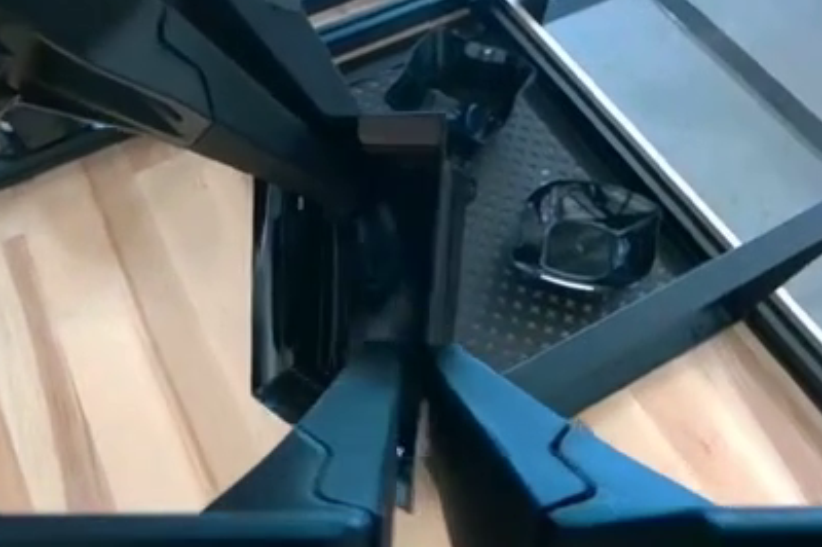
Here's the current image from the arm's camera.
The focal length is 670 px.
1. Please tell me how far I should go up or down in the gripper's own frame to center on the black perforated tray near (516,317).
Down: 0.133 m
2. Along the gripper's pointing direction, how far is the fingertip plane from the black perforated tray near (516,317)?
Roughly 0.304 m
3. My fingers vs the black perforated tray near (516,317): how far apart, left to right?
Right: 0.091 m
